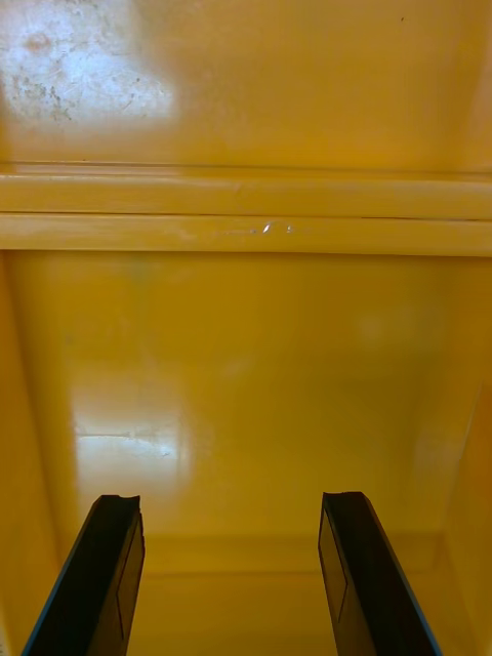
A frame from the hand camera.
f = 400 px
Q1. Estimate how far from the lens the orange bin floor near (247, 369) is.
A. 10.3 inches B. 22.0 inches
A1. A

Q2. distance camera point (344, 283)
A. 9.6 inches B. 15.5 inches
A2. A

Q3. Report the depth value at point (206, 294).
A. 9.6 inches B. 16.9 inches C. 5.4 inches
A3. A

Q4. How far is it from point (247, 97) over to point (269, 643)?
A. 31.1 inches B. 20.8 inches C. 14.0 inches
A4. C

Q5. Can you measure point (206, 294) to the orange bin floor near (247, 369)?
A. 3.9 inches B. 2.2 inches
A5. B

